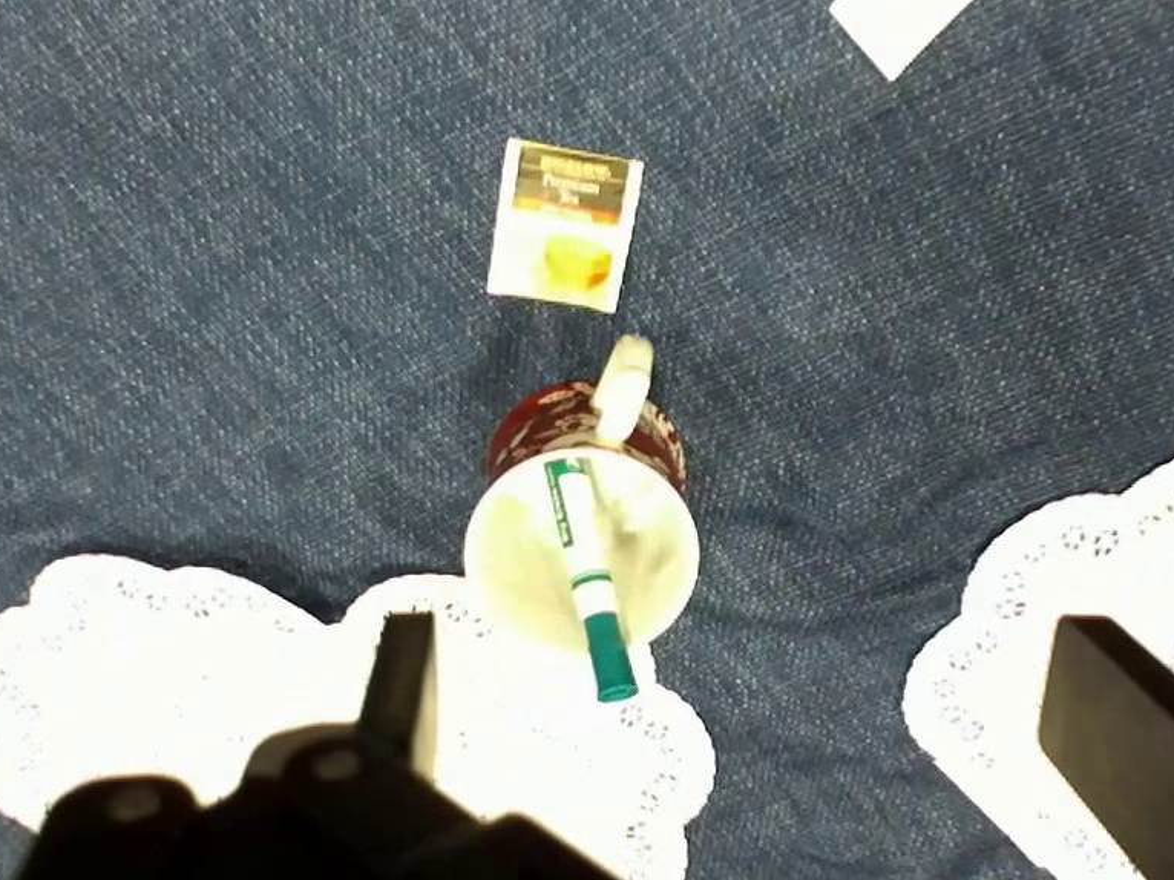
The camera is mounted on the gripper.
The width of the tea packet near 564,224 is 57 mm.
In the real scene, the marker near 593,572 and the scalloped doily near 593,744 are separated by 151 mm, point to point.
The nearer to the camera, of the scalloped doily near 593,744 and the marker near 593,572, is the marker.
